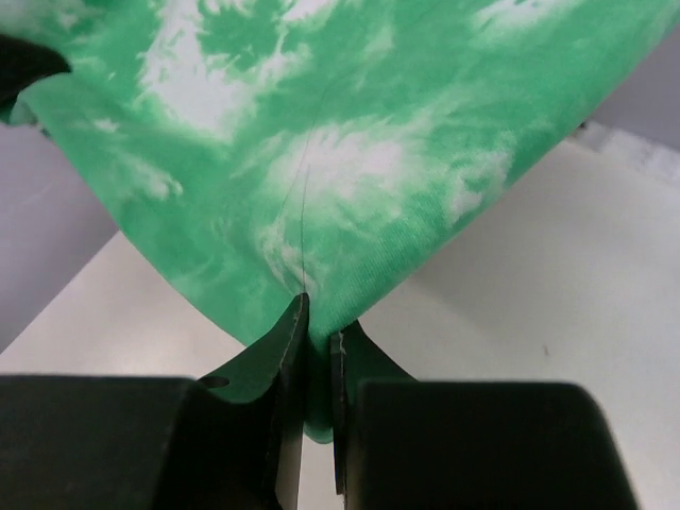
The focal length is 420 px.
Q: What is the distance between the camera and the surface at x=61, y=97 in inches?
A: roughly 9 in
Q: How far does the camera sit from the surface at x=612, y=182 in inches?
A: roughly 13 in
Q: The surface at x=115, y=52 and the surface at x=463, y=377: which is further from the camera?
A: the surface at x=463, y=377
Q: Depth reading at the surface at x=645, y=175 in inches?
A: roughly 13 in
Q: How far is the surface at x=643, y=109 from me, looking through this camera in inches?
A: roughly 13 in
